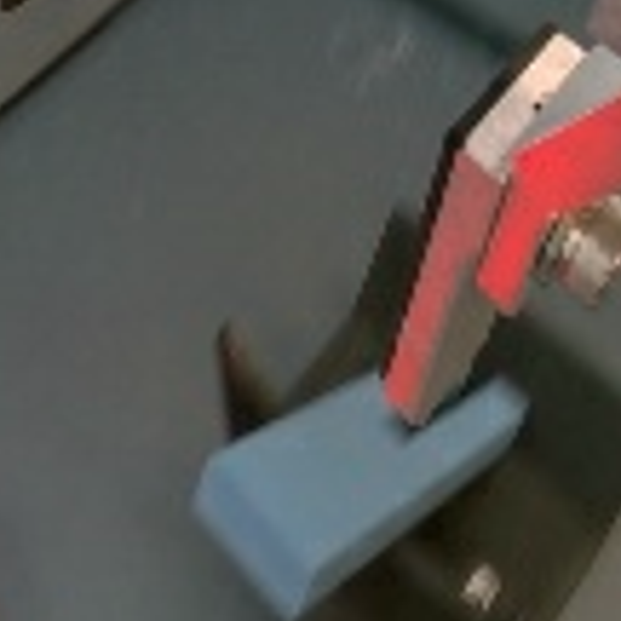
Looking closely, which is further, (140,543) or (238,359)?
(140,543)

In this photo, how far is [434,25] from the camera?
1.632 ft

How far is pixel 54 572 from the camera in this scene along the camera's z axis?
0.355 m

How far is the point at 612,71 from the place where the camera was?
10.0 centimetres

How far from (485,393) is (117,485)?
0.493 ft

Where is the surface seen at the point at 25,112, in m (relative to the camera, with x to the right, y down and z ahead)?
(-0.155, -0.082, 0.475)

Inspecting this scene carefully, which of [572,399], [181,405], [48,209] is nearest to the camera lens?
[572,399]

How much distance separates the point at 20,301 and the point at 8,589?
0.112 meters

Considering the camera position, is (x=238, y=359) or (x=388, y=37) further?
(x=388, y=37)

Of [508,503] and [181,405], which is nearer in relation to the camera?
[508,503]

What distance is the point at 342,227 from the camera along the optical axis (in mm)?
436

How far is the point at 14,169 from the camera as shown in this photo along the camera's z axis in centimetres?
45.5

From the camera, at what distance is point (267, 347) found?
0.405 meters

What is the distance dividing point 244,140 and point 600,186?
0.370 metres

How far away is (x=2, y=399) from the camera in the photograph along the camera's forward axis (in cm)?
39.2

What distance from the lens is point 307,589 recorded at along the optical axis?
0.245m

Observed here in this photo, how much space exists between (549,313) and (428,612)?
147 millimetres

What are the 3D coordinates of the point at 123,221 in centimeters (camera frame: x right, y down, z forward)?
(-9.2, -3.3, 43.9)

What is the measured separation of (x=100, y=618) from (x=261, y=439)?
0.117 metres

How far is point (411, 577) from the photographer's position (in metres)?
0.298

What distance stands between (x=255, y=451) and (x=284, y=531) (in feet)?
0.085

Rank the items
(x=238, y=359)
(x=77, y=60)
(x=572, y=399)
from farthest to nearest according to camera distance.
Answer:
(x=77, y=60), (x=572, y=399), (x=238, y=359)

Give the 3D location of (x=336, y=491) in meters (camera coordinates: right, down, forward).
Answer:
(0.007, 0.040, 0.273)
